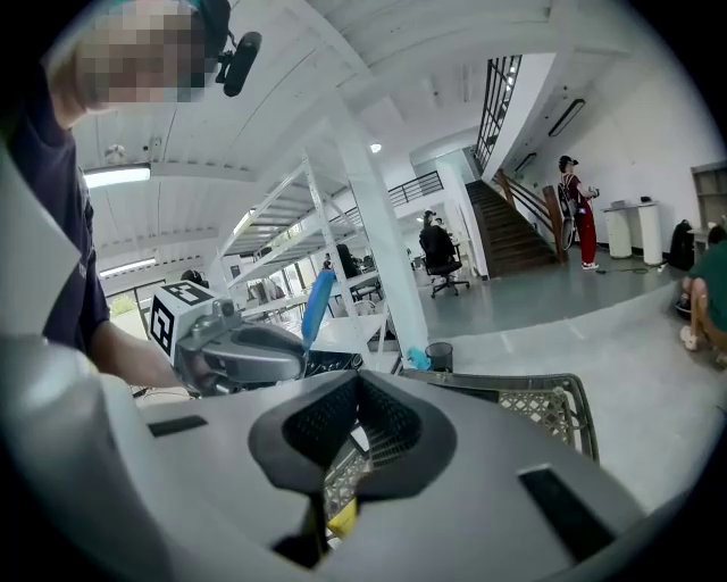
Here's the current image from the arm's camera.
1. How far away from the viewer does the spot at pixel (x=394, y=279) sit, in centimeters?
Somewhere near 138.6 cm.
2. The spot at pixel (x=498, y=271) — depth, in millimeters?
2577 mm, roughly.
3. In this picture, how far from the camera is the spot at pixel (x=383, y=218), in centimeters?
Approximately 130.3 cm.
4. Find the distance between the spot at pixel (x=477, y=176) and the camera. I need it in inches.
Roughly 215.9 in from the viewpoint.
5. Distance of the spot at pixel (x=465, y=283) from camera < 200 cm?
no
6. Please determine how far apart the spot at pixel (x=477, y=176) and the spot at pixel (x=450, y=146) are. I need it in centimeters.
My estimate is 191.8 cm.
